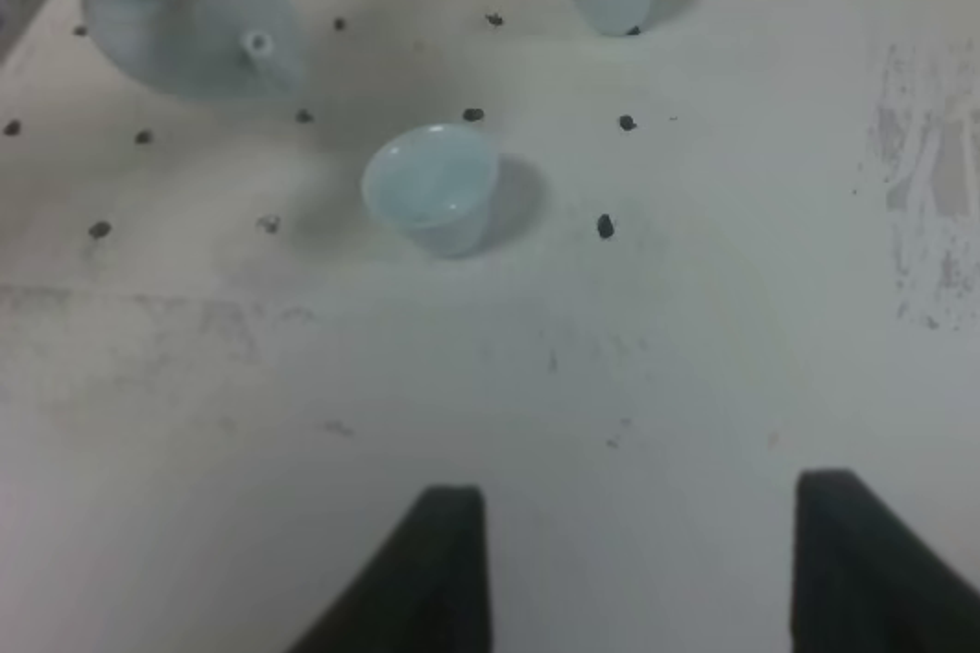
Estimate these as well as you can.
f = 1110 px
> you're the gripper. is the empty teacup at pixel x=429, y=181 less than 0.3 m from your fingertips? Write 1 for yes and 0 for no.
0
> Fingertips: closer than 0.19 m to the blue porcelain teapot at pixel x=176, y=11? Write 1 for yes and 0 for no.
0
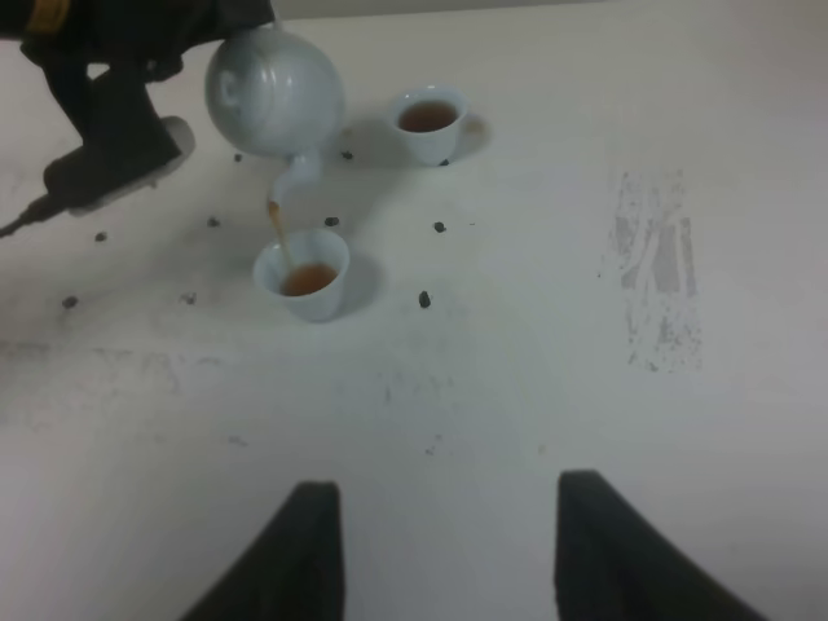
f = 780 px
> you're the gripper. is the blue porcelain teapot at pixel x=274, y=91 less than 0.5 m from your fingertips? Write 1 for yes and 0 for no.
1
